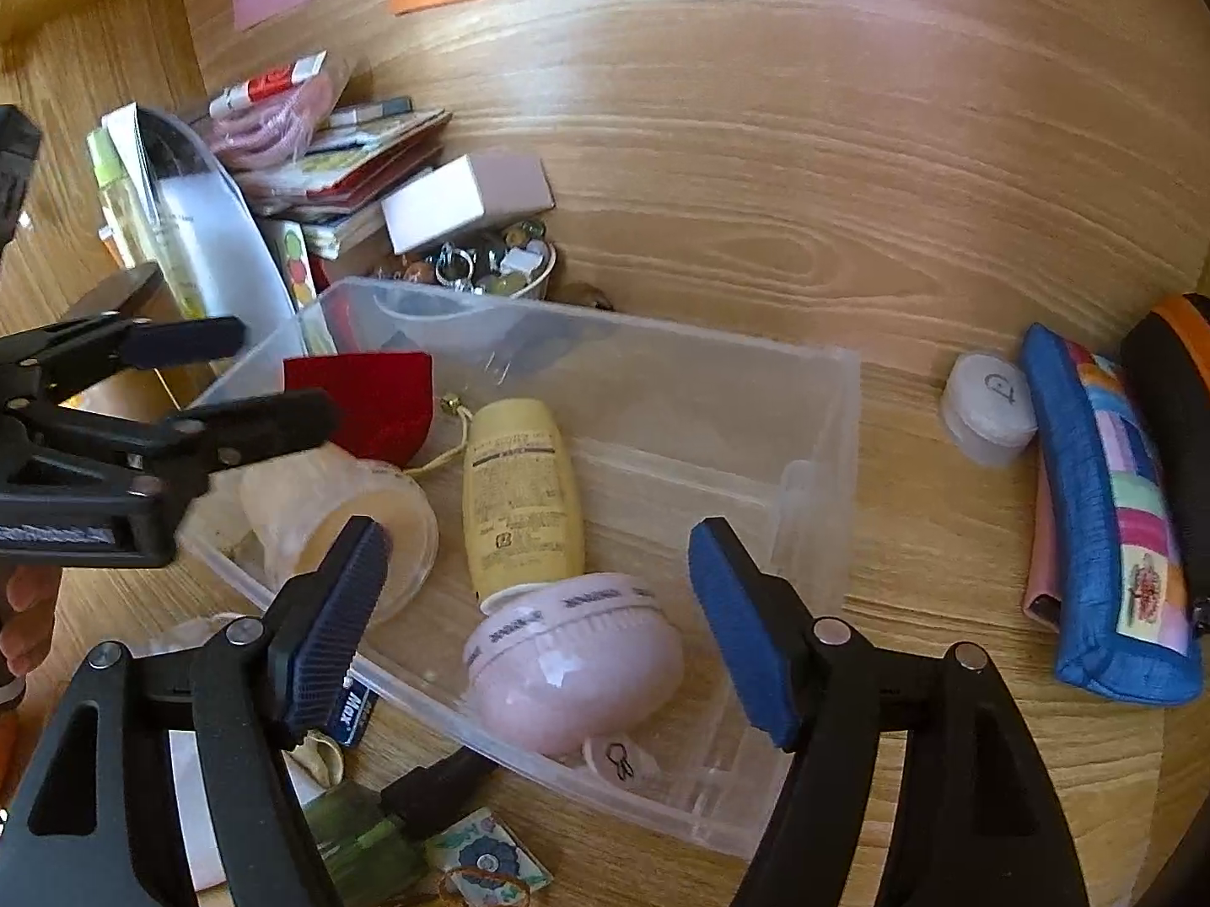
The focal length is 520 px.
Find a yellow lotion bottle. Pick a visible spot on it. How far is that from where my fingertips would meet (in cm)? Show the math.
Where the fingertips would meet: pixel (539, 541), depth ≈ 12.9 cm
Yellow lotion bottle: pixel (522, 494), depth ≈ 20.1 cm
Ahead = object depth - fingertip depth = 20.1 - 12.9 = 7.2 cm
Right of the fingertips ≈ -0.6 cm
Down from the fingertips ≈ 0.1 cm
Distance = sqrt(ahead^2 + right^2 + down^2) = sqrt(7.2^2 + (-0.6)^2 + 0.1^2) = 7.2 cm
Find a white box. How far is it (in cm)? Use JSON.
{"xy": [463, 203], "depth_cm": 25.3}
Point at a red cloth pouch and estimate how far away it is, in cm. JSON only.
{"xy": [366, 397], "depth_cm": 25.0}
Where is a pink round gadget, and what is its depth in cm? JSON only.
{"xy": [572, 667], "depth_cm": 11.5}
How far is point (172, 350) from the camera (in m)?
0.177
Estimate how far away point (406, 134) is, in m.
0.273
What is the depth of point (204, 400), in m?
0.205
